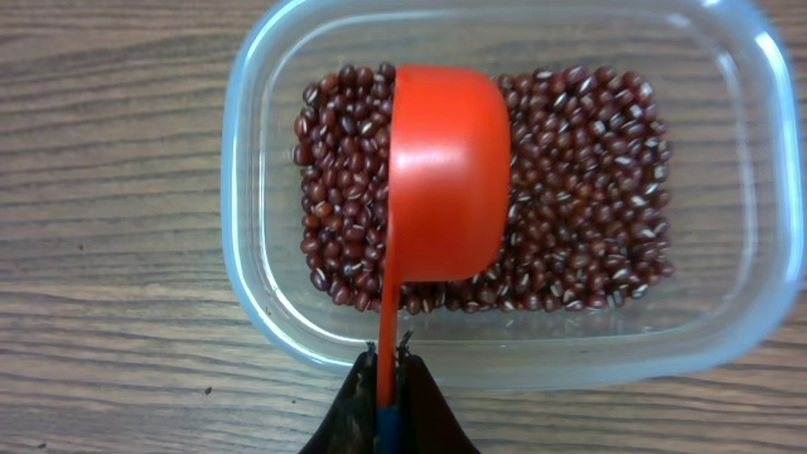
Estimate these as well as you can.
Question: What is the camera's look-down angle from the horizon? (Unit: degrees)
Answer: Roughly 85°

